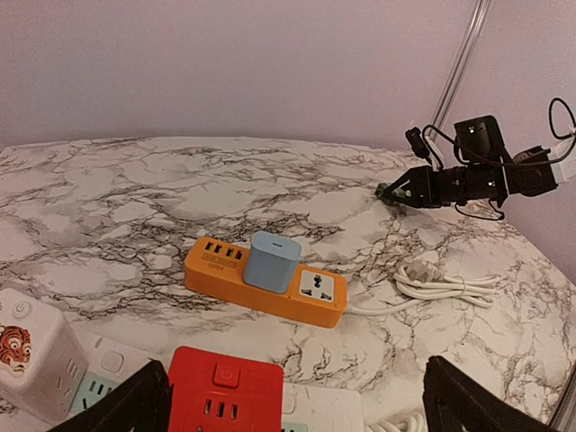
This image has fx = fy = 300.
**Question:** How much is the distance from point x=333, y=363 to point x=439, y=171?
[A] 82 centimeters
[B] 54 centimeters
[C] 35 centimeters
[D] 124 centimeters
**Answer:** [C] 35 centimeters

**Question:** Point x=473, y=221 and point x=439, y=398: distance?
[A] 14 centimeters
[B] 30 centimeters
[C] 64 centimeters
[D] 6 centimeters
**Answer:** [C] 64 centimeters

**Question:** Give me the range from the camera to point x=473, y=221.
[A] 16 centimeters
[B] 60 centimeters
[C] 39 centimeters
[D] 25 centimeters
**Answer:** [B] 60 centimeters

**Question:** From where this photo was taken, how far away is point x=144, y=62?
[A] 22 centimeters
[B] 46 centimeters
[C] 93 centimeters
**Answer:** [B] 46 centimeters

